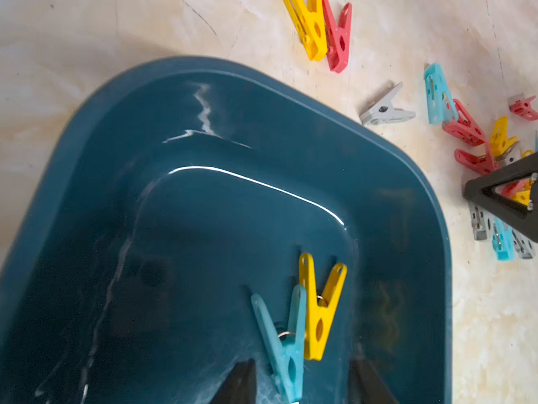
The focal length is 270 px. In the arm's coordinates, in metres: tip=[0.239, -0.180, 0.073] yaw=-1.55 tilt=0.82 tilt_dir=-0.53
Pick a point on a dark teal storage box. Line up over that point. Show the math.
Dark teal storage box: pixel (159, 106)
Where the gripper would land: (245, 343)
Offset right in the picture ≈ -0.051 m
Offset up in the picture ≈ 0.086 m
Picture right, in the arm's axes = (cos(yaw), sin(yaw)) = (cos(-1.55), sin(-1.55)) = (0.021, -1.000)
Picture up, in the arm's axes = (-sin(yaw), cos(yaw)) = (1.000, 0.021)
Move = offset right × picture right + offset up × picture up = -0.051 × (0.021, -1.000) + 0.086 × (1.000, 0.021) = (0.085, 0.053) m
Goal = tip + move = (0.239, -0.180) + (0.085, 0.053) = (0.324, -0.127) m
Distance to move = √(0.085² + 0.053²) = 0.100 m
Lined up already (within 0.02 m)? 0.100 ≥ 0.02, so no
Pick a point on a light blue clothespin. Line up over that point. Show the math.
Light blue clothespin: pixel (283, 347)
Where the gripper would land: (245, 343)
Offset right in the picture ≈ 0.017 m
Offset up in the picture ≈ -0.001 m
Picture right, in the arm's axes = (cos(yaw), sin(yaw)) = (cos(-1.55), sin(-1.55)) = (0.021, -1.000)
Picture up, in the arm's axes = (-sin(yaw), cos(yaw)) = (1.000, 0.021)
Move = offset right × picture right + offset up × picture up = 0.017 × (0.021, -1.000) + (-0.001) × (1.000, 0.021) = (-0.001, -0.017) m
Goal = tip + move = (0.239, -0.180) + (-0.001, -0.017) = (0.238, -0.197) m
Distance to move = √((-0.001)² + (-0.017)²) = 0.017 m
Lined up already (within 0.02 m)? 0.017 < 0.02, so yes
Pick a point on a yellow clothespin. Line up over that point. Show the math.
Yellow clothespin: pixel (322, 309)
Where the gripper would land: (245, 343)
Offset right in the picture ≈ 0.041 m
Offset up in the picture ≈ 0.016 m
Picture right, in the arm's axes = (cos(yaw), sin(yaw)) = (cos(-1.55), sin(-1.55)) = (0.021, -1.000)
Picture up, in the arm's axes = (-sin(yaw), cos(yaw)) = (1.000, 0.021)
Move = offset right × picture right + offset up × picture up = 0.041 × (0.021, -1.000) + 0.016 × (1.000, 0.021) = (0.017, -0.041) m
Goal = tip + move = (0.239, -0.180) + (0.017, -0.041) = (0.256, -0.221) m
Distance to move = √(0.017² + (-0.041)²) = 0.044 m
Lined up already (within 0.02 m)? 0.044 ≥ 0.02, so no
